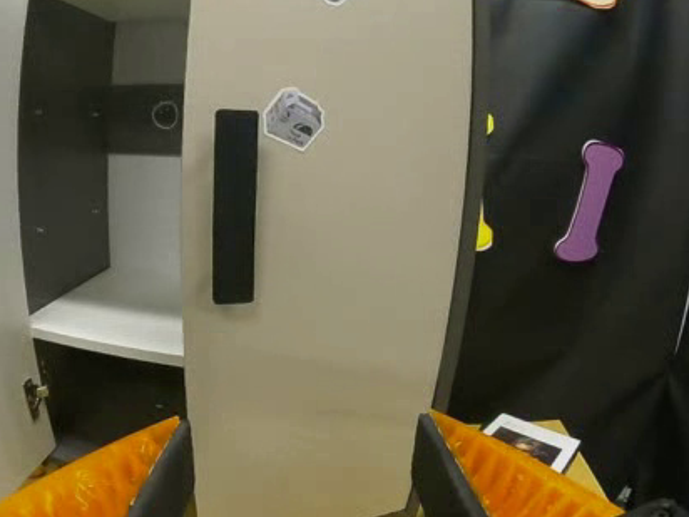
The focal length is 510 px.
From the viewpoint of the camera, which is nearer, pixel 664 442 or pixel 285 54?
pixel 285 54

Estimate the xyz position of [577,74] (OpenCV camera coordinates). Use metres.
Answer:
(0.510, -0.437, 0.921)

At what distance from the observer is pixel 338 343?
18.14 inches

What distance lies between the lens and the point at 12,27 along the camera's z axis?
41.7 centimetres

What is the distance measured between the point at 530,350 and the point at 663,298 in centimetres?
37.7

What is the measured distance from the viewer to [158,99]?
71.5cm

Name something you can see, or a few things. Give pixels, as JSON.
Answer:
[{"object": "card", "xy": [532, 442]}]

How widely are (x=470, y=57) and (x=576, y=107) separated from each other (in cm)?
66.9

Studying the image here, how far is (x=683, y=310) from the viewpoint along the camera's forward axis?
103.7 centimetres

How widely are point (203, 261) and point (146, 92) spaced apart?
476mm

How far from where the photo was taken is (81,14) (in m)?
0.553

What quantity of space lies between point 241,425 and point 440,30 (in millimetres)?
447

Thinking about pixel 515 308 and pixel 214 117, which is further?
pixel 515 308

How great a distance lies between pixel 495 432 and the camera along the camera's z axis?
0.709m

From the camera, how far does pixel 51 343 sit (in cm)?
58.8

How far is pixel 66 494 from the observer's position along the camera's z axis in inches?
3.68

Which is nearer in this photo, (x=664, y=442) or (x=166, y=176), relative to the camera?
(x=166, y=176)

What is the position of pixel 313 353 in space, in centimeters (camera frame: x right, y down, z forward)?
(-2.7, 9.8, 45.4)
